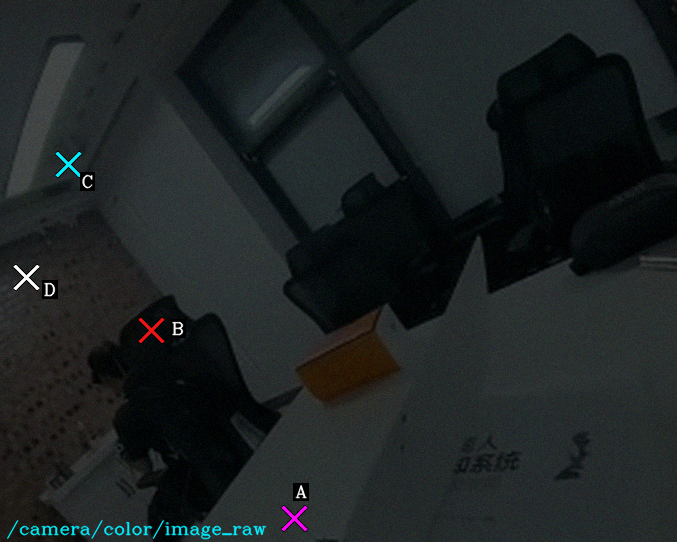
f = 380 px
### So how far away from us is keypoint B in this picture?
4 feet.

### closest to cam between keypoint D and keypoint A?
Keypoint A.

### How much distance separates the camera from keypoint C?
9 feet.

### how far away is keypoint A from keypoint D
10 feet.

